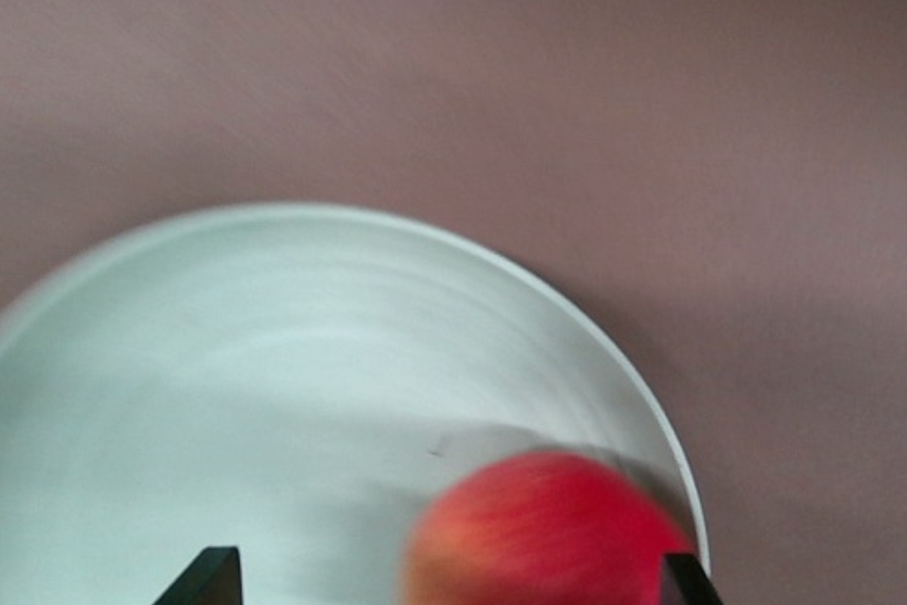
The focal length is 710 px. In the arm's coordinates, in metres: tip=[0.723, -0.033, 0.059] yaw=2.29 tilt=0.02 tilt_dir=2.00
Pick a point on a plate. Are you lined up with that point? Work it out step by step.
Plate: pixel (264, 380)
Where the gripper would land: (457, 558)
Offset right in the picture: about -0.058 m
Offset up in the picture: about 0.034 m
Picture right, in the arm's axes = (cos(yaw), sin(yaw)) = (cos(2.29), sin(2.29)) = (-0.659, 0.752)
Picture up, in the arm's axes = (-sin(yaw), cos(yaw)) = (-0.752, -0.659)
Move = offset right * picture right + offset up * picture up = -0.058 * (-0.659, 0.752) + 0.034 * (-0.752, -0.659) = (0.013, -0.066) m
New position = tip + move = (0.723, -0.033) + (0.013, -0.066) = (0.736, -0.099) m
Length of the move = sqrt(0.013^2 + (-0.066)^2) = 0.067 m
Lined up (within 0.02 m)? 0.067 >= 0.02, so no
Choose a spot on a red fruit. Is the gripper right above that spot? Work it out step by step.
Red fruit: pixel (532, 563)
Where the gripper would land: (457, 558)
Offset right in the picture: about 0.017 m
Offset up in the picture: about 0.000 m
Picture right, in the arm's axes = (cos(yaw), sin(yaw)) = (cos(2.29), sin(2.29)) = (-0.659, 0.752)
Picture up, in the arm's axes = (-sin(yaw), cos(yaw)) = (-0.752, -0.659)
Move = offset right * picture right + offset up * picture up = 0.017 * (-0.659, 0.752) + 0.000 * (-0.752, -0.659) = (-0.011, 0.013) m
New position = tip + move = (0.723, -0.033) + (-0.011, 0.013) = (0.712, -0.020) m
Length of the move = sqrt((-0.011)^2 + 0.013^2) = 0.017 m
Lined up (within 0.02 m)? 0.017 < 0.02, so yes
